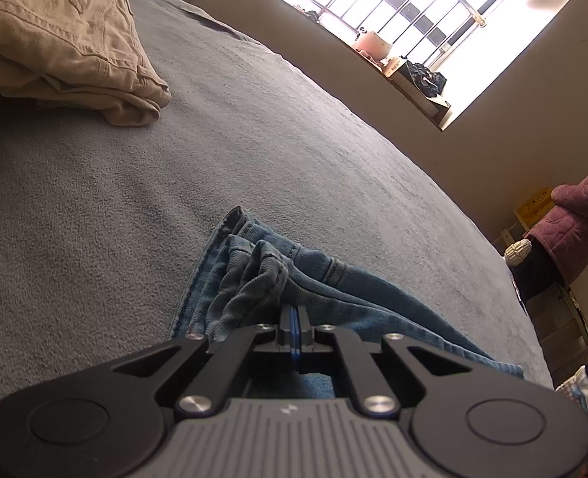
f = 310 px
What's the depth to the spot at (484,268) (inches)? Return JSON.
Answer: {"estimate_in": 25.0}
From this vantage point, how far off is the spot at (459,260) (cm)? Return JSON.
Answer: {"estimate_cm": 53.2}
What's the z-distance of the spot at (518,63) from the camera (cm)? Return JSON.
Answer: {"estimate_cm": 110.6}
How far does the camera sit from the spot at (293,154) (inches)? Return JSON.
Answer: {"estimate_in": 13.9}
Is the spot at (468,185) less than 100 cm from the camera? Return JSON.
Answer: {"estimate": false}
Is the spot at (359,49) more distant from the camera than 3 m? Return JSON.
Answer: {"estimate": false}
